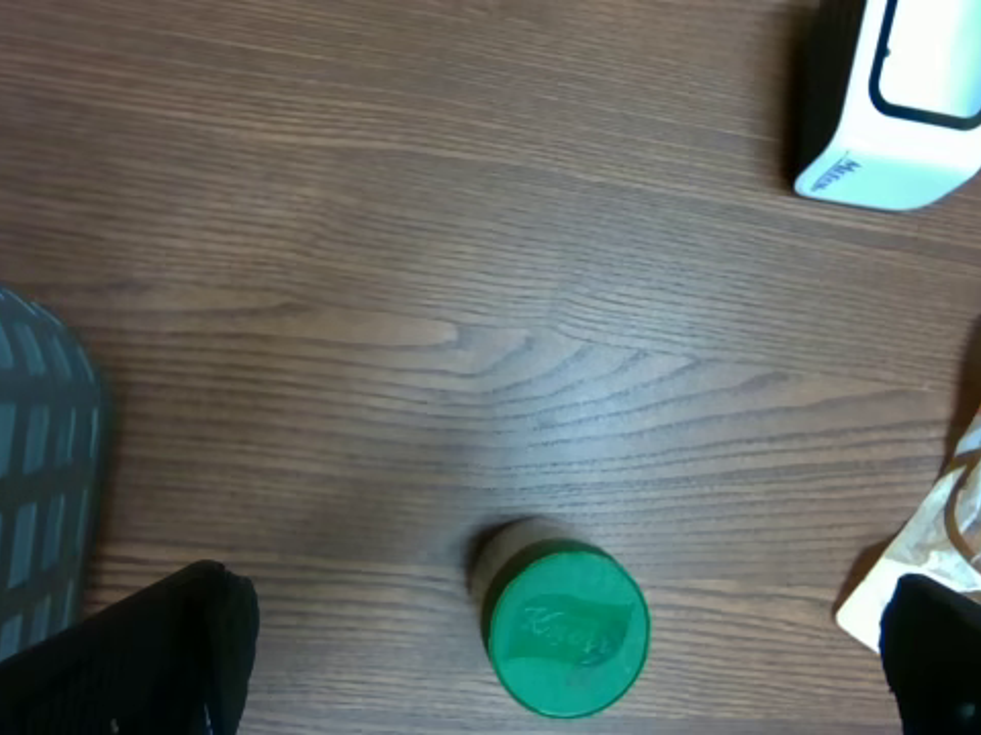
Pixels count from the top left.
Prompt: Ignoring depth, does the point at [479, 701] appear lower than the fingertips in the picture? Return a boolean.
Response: true

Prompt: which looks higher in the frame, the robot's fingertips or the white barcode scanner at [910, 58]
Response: the white barcode scanner at [910, 58]

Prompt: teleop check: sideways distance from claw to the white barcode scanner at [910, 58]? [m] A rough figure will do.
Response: right by 0.17

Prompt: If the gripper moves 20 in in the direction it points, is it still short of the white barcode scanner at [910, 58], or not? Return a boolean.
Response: false

